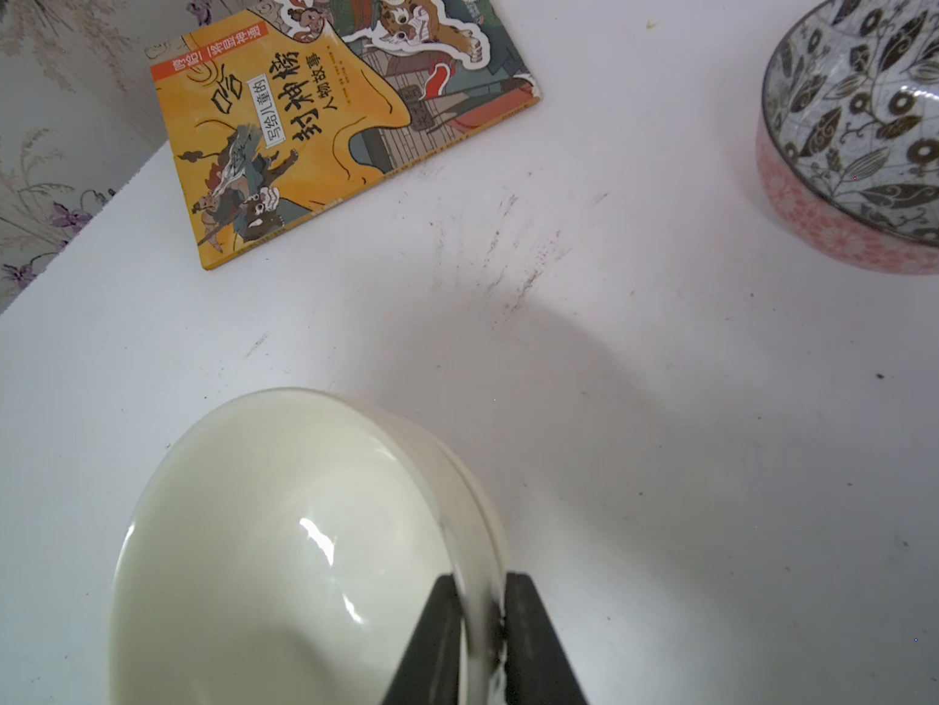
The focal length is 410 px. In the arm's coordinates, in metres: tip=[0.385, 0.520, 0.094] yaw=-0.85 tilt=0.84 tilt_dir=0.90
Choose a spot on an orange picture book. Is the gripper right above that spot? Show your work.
Orange picture book: pixel (310, 95)
Going straight down, the gripper lands at: (514, 566)
Offset right in the image ≈ -0.125 m
Offset up in the image ≈ 0.263 m
Image right, in the arm's axes = (cos(yaw), sin(yaw)) = (cos(-0.85), sin(-0.85)) = (0.660, -0.751)
Image up, in the arm's axes = (-sin(yaw), cos(yaw)) = (0.751, 0.660)
Move = offset right × image right + offset up × image up = -0.125 × (0.660, -0.751) + 0.263 × (0.751, 0.660) = (0.115, 0.267) m
New position = tip + move = (0.385, 0.520) + (0.115, 0.267) = (0.500, 0.787) m
Length of the move = √(0.115² + 0.267²) = 0.291 m
Lined up (within 0.02 m)? 0.291 ≥ 0.02, so no
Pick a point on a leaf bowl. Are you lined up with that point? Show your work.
Leaf bowl: pixel (906, 145)
Going straight down, the gripper lands at: (514, 566)
Offset right in the image ≈ 0.182 m
Offset up in the image ≈ 0.165 m
Image right, in the arm's axes = (cos(yaw), sin(yaw)) = (cos(-0.85), sin(-0.85)) = (0.660, -0.751)
Image up, in the arm's axes = (-sin(yaw), cos(yaw)) = (0.751, 0.660)
Move = offset right × image right + offset up × image up = 0.182 × (0.660, -0.751) + 0.165 × (0.751, 0.660) = (0.244, -0.028) m
New position = tip + move = (0.385, 0.520) + (0.244, -0.028) = (0.629, 0.492) m
Length of the move = √(0.244² + (-0.028)²) = 0.246 m
Lined up (within 0.02 m)? 0.246 ≥ 0.02, so no
